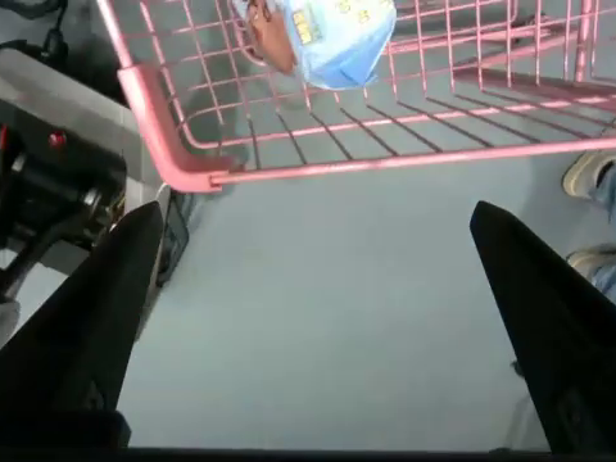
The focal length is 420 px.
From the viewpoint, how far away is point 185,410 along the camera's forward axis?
1.417 m

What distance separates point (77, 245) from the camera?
0.960 meters

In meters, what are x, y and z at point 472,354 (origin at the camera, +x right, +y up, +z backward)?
(0.496, -0.376, -1.299)

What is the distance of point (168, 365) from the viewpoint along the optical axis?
1.299m

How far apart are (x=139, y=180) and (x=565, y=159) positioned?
0.940 m

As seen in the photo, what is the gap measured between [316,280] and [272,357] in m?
0.323

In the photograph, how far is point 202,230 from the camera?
1051 mm

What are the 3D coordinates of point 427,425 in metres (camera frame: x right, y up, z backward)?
(0.413, -0.676, -1.478)

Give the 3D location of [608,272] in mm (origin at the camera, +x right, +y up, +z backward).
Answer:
(744, -104, -1082)

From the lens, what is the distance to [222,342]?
1252 millimetres

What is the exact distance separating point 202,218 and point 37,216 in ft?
1.175

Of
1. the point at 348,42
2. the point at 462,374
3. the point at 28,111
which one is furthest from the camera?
the point at 462,374

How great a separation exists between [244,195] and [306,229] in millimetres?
176

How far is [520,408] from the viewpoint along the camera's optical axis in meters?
1.440

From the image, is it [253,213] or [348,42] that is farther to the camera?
[253,213]

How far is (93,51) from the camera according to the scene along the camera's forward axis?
885mm

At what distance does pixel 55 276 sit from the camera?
3.425 ft

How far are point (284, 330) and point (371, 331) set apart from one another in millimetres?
255

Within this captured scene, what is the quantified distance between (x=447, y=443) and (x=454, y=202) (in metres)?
0.981

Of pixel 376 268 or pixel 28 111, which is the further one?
pixel 376 268

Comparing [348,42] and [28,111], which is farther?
[28,111]

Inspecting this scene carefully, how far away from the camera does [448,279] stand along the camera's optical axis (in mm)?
1153

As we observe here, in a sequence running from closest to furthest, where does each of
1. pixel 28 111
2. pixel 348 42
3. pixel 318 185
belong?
pixel 348 42 < pixel 28 111 < pixel 318 185
